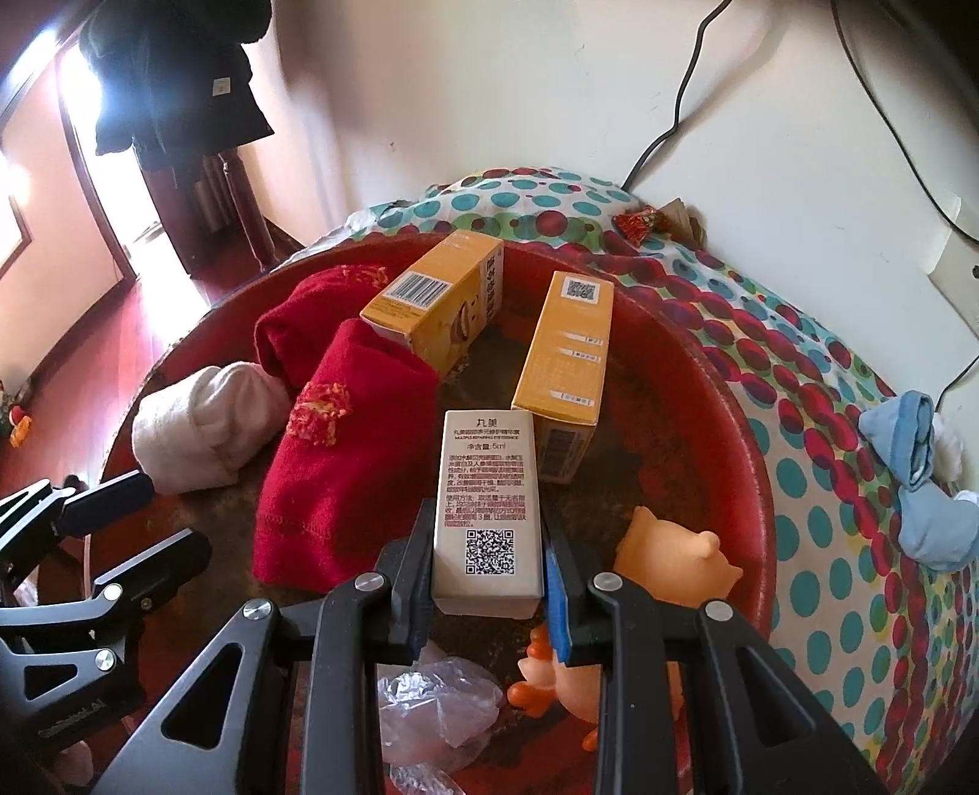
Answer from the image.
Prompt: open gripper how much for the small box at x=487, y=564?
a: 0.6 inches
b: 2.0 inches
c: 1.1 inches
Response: c

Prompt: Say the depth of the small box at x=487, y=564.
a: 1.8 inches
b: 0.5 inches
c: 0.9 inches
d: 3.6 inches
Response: d

